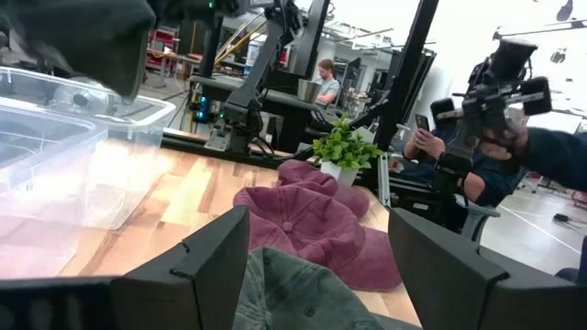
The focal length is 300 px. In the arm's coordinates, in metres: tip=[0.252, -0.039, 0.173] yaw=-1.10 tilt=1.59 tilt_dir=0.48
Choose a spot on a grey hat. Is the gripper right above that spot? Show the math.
Grey hat: at (296, 298)
Spot straight below the gripper: below the image
Gap right in the image ~ 0.030 m
Gap up in the image ~ 0.135 m
Image right, in the arm's axes = (cos(yaw), sin(yaw)) = (cos(-1.10), sin(-1.10)) = (0.454, -0.891)
Image up, in the arm's axes = (-sin(yaw), cos(yaw)) = (0.891, 0.454)
Move = gap right * image right + gap up * image up = 0.030 * (0.454, -0.891) + 0.135 * (0.891, 0.454) = (0.134, 0.035) m
New position = tip + move = (0.252, -0.039) + (0.134, 0.035) = (0.386, -0.004) m
Distance to move = sqrt(0.134**2 + 0.035**2) = 0.138 m
Lined up (within 0.02 m)? 0.138 >= 0.02, so no
